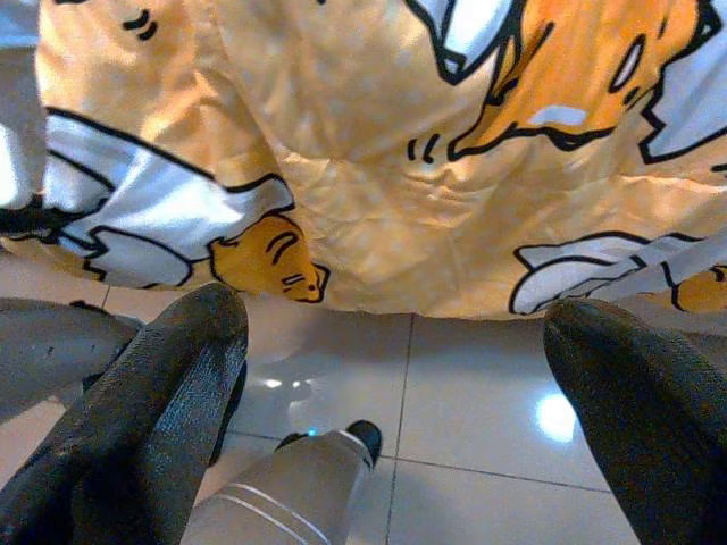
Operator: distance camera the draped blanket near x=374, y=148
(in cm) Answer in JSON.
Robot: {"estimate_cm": 29.9}
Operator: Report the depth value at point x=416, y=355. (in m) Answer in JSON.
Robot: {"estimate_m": 0.726}
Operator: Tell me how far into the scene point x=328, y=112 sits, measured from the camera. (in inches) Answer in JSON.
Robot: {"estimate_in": 10.8}
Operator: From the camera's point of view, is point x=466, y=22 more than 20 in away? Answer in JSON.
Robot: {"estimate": false}
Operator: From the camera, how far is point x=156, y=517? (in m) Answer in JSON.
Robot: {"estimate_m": 0.065}
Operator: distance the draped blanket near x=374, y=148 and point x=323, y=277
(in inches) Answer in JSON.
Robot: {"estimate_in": 6.2}
